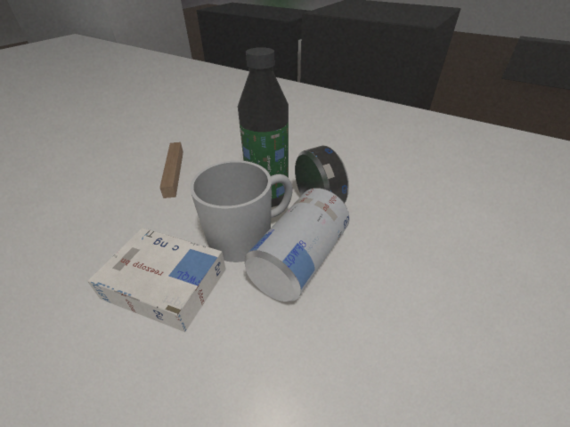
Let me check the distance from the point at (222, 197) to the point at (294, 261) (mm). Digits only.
148
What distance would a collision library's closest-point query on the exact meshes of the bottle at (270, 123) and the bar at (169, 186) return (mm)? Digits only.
103
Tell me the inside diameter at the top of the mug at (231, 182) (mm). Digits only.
79
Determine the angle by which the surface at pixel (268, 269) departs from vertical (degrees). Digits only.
0
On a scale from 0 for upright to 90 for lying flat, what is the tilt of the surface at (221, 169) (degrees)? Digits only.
3
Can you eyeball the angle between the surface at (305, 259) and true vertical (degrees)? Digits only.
40
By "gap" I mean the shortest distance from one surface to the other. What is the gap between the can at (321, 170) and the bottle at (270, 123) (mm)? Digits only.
8
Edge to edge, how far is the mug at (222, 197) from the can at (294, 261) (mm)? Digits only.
8
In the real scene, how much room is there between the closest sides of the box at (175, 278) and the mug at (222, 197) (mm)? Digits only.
9
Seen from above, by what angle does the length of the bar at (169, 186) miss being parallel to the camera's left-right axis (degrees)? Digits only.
81
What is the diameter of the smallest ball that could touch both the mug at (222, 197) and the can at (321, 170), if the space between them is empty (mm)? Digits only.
29
